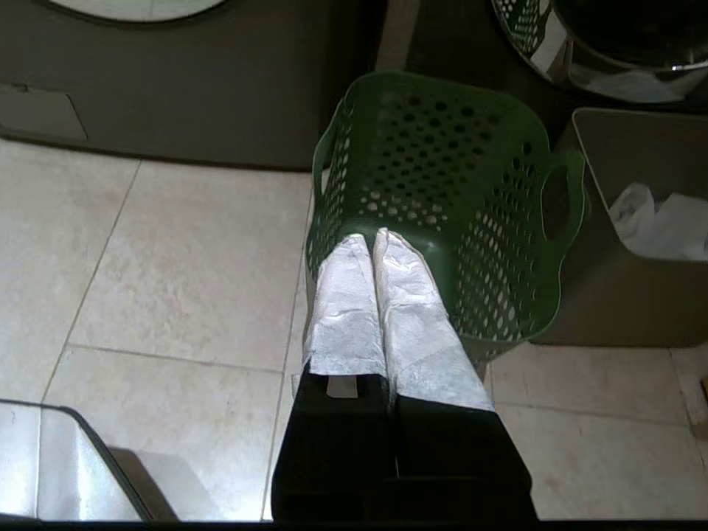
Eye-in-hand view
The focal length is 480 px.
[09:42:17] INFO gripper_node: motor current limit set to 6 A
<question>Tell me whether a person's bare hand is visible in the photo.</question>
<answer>No, there is no bare hand in view.</answer>
<question>Could you figure out which of the spot at <119, 377> and the spot at <636, 260> is farther away?</question>
<answer>It's the spot at <119, 377>.</answer>
<question>How far from the camera would you say the basket near <448, 192> is in cm?</question>
<answer>Depth: 81.1 centimetres.</answer>
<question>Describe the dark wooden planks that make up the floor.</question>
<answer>The floor is pale tile, not dark wood.</answer>
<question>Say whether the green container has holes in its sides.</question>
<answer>Yes, it has many holes.</answer>
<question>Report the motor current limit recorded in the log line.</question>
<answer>The motor current limit was set to 6 A.</answer>
